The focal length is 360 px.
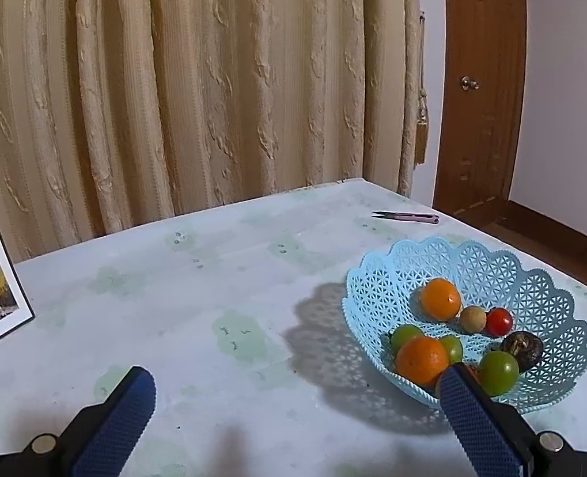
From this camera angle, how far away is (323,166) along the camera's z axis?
1.111 metres

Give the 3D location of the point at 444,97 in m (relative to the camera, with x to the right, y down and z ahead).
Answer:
(0.693, -0.669, 1.448)

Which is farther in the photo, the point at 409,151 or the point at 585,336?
the point at 409,151

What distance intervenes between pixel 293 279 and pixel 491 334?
0.697 ft

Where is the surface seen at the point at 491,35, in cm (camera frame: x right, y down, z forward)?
(108.5, -115.6, 150.4)

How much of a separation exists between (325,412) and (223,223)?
1.101 feet

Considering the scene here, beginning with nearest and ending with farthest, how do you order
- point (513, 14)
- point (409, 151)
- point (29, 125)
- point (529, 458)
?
point (529, 458) < point (29, 125) < point (409, 151) < point (513, 14)

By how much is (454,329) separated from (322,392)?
13.7 centimetres

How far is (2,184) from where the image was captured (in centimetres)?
62.1

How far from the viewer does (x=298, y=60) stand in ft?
3.051

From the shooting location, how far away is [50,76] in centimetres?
57.5

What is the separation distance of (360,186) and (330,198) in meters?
0.090

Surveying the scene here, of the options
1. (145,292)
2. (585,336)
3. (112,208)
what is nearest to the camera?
(585,336)

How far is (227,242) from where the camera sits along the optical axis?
0.458 m

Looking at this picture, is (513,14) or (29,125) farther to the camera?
(513,14)

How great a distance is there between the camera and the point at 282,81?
929 mm

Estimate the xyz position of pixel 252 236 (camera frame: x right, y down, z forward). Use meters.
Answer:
(-0.055, -0.003, 0.472)

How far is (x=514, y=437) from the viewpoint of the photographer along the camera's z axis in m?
0.061

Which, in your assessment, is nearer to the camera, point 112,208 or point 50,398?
point 50,398

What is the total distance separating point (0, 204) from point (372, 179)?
111.3 centimetres

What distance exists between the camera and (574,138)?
1700mm

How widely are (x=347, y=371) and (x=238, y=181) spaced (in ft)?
2.580

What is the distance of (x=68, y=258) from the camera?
0.407 metres
